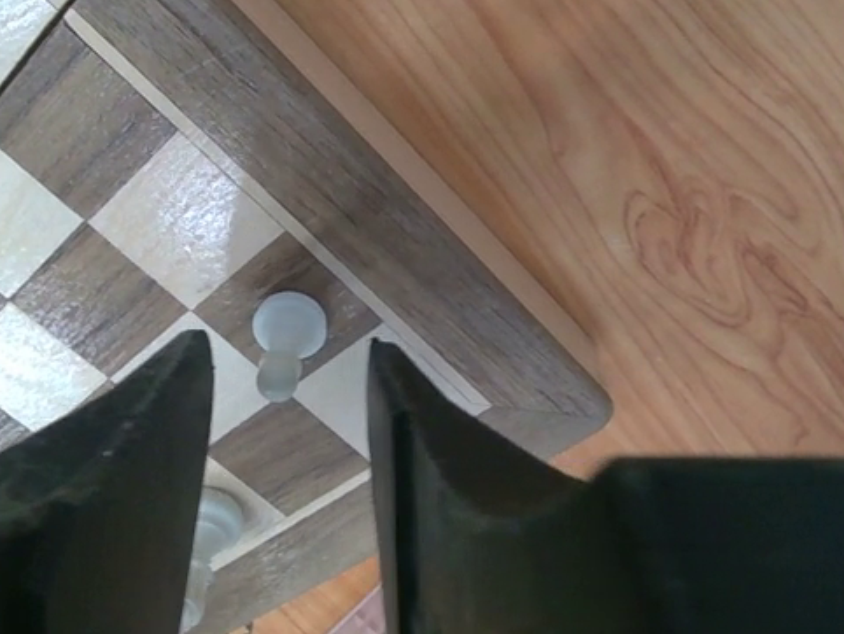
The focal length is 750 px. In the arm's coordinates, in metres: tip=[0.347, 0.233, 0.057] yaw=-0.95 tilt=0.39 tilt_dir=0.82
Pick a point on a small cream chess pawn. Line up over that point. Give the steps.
Small cream chess pawn: at (286, 326)
Going straight down, the gripper lands at: (294, 313)
Gap right in the image ≈ -0.002 m
Gap up in the image ≈ -0.004 m
Image right, in the arm's axes = (cos(yaw), sin(yaw)) = (cos(-0.95), sin(-0.95)) = (0.582, -0.813)
Image up, in the arm's axes = (-sin(yaw), cos(yaw)) = (0.813, 0.582)
Move = gap right × image right + gap up × image up = -0.002 × (0.582, -0.813) + (-0.004) × (0.813, 0.582) = (-0.004, -0.001) m
New position = tip + move = (0.347, 0.233) + (-0.004, -0.001) = (0.343, 0.232) m
Distance to move = √((-0.004)² + (-0.001)²) = 0.004 m
Lined up before moving (within 0.02 m)? 0.004 < 0.02, so yes
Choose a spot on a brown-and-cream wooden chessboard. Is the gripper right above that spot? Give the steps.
Brown-and-cream wooden chessboard: at (351, 239)
Going straight down, the gripper lands at: (294, 313)
Gap right in the image ≈ 0.012 m
Gap up in the image ≈ 0.017 m
Image right, in the arm's axes = (cos(yaw), sin(yaw)) = (cos(-0.95), sin(-0.95)) = (0.582, -0.813)
Image up, in the arm's axes = (-sin(yaw), cos(yaw)) = (0.813, 0.582)
Move = gap right × image right + gap up × image up = 0.012 × (0.582, -0.813) + 0.017 × (0.813, 0.582) = (0.021, 0.000) m
New position = tip + move = (0.347, 0.233) + (0.021, 0.000) = (0.368, 0.233) m
Distance to move = √(0.021² + 0.000²) = 0.021 m
Lined up (within 0.02 m)? 0.021 ≥ 0.02, so no
